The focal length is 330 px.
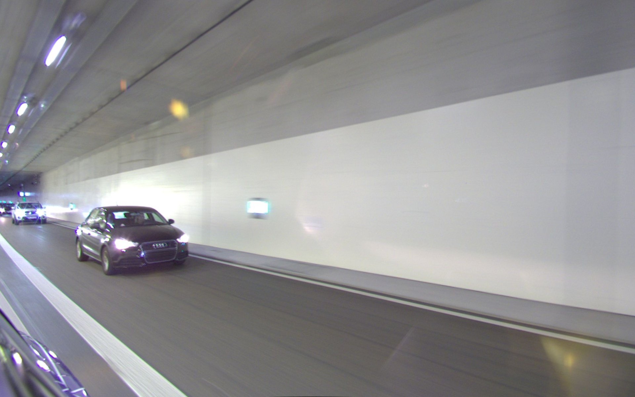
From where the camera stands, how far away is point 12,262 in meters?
8.98

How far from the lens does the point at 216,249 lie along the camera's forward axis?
1055 centimetres

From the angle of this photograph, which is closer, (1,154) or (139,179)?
(139,179)

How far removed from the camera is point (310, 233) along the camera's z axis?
7.72 metres

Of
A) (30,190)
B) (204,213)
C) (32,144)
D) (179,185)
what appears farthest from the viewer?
(30,190)

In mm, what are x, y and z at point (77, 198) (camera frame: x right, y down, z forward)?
(-17689, 50, 24812)

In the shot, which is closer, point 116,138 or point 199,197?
point 199,197

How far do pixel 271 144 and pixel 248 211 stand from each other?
6.56ft

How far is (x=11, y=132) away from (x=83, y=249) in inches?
491

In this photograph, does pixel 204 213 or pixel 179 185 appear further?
pixel 179 185

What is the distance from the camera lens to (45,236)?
16607mm

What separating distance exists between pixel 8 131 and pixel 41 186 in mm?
30370

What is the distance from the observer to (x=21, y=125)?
48.3 ft

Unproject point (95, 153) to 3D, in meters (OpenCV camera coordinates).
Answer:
(-14.03, -2.75, 21.34)

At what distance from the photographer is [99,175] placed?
2056 cm

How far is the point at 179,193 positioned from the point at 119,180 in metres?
7.28

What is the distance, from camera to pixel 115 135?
16566mm

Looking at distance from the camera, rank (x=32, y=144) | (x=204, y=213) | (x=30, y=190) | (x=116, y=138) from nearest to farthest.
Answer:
(x=204, y=213)
(x=116, y=138)
(x=32, y=144)
(x=30, y=190)

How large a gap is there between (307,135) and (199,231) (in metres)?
5.76

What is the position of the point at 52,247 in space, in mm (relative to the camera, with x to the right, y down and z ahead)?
(-9646, 1803, 12237)

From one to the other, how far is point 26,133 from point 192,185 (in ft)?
33.9

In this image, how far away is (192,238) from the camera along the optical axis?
461 inches

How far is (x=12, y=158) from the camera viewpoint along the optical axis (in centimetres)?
2333
